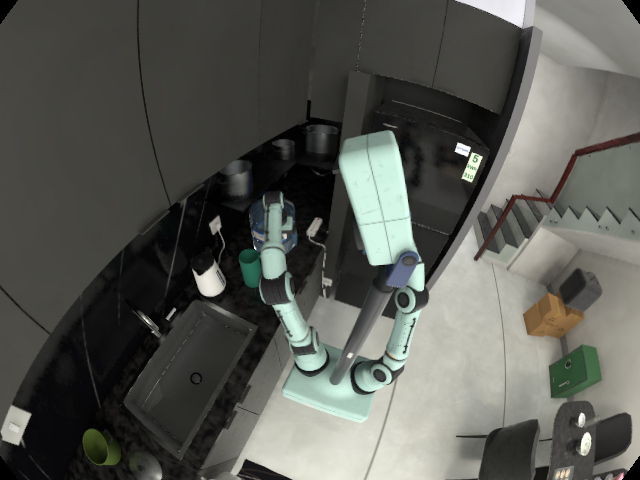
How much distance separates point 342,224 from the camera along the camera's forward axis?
4.949ft

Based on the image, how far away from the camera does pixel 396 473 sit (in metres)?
1.001

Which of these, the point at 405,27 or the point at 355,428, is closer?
the point at 405,27

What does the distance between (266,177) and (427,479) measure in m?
2.450

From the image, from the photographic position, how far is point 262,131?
83.1 centimetres

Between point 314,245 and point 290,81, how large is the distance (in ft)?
3.146

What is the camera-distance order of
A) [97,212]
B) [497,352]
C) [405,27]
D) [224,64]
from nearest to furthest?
[97,212] → [224,64] → [405,27] → [497,352]

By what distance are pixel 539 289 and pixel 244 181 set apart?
3988mm

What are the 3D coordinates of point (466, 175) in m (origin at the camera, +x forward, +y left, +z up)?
(0.974, -0.734, 0.323)

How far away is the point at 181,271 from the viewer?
107.6 centimetres

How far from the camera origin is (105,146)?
0.292m

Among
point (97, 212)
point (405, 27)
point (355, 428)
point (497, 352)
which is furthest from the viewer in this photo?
point (497, 352)

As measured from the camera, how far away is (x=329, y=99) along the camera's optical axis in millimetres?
1133

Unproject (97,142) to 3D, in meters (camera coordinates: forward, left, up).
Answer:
(0.270, 0.427, 0.187)

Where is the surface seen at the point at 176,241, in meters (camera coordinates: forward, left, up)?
(0.990, 0.702, -0.007)

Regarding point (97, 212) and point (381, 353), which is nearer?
point (97, 212)

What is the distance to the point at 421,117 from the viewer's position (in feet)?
3.508

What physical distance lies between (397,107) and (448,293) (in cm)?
198.7

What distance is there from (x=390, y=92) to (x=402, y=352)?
168.8cm

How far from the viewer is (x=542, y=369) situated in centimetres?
146.1

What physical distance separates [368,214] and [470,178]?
980mm

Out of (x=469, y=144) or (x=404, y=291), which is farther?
(x=469, y=144)

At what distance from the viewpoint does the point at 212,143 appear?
1.981ft
